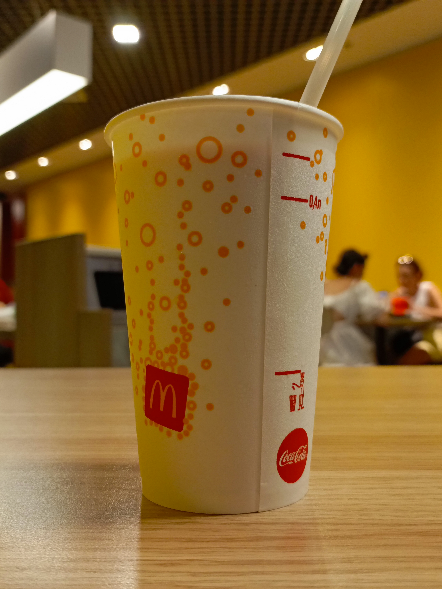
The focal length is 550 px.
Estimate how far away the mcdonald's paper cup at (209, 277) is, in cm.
21.1
